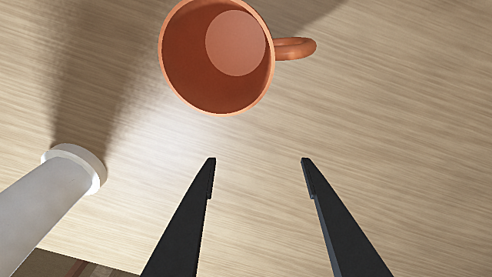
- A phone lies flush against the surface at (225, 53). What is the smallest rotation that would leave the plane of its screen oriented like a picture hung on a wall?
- 90°
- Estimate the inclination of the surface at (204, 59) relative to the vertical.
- 8°
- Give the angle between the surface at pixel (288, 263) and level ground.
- 0°
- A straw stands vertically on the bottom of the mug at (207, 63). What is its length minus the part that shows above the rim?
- 9 cm
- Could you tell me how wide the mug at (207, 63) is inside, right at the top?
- 8 cm
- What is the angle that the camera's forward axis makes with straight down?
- 31°
